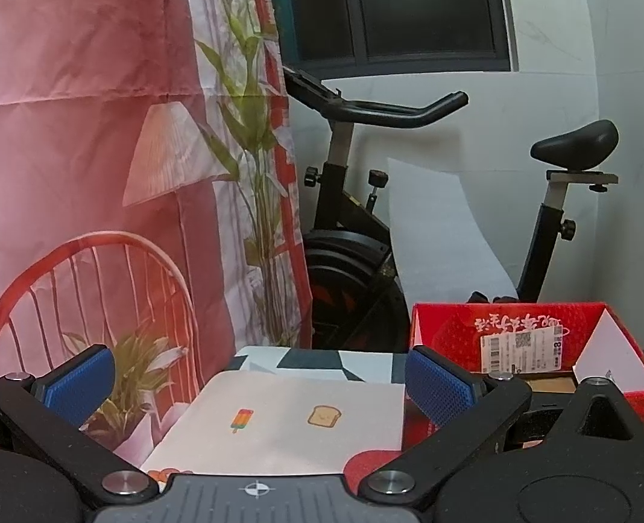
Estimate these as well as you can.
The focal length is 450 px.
Of the spot at pixel [212, 260] and the white cloth near [297, 427], the camera is farther from the spot at pixel [212, 260].
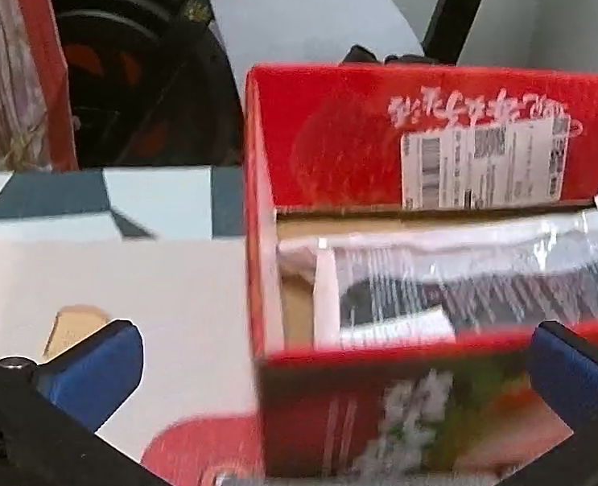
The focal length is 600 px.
Of the spot at pixel [140, 53] and the spot at pixel [158, 265], the camera is farther from the spot at pixel [140, 53].
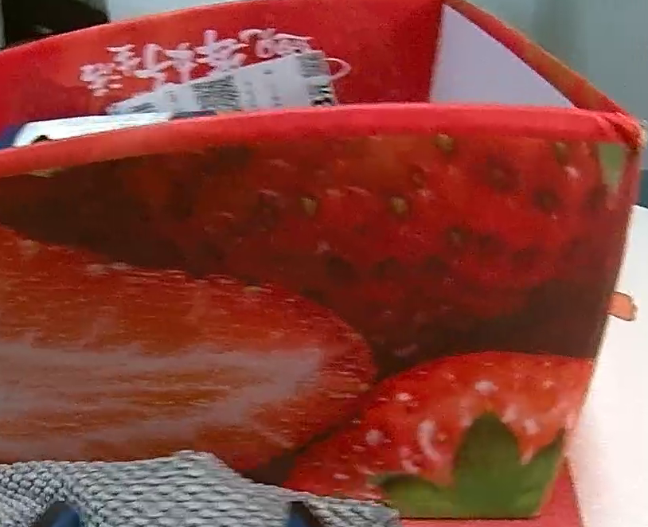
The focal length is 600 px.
Of the box near [207, 298] and the spot at pixel [638, 336], the camera is farther from the spot at pixel [638, 336].
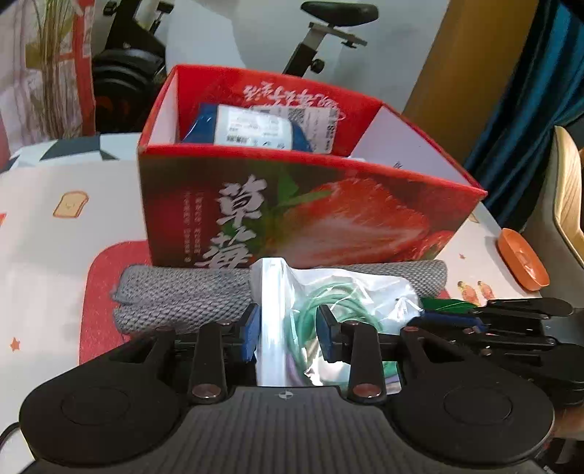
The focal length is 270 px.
Of the white label sheet near [318, 124] and the counter near [55, 255], the camera is farther from the white label sheet.
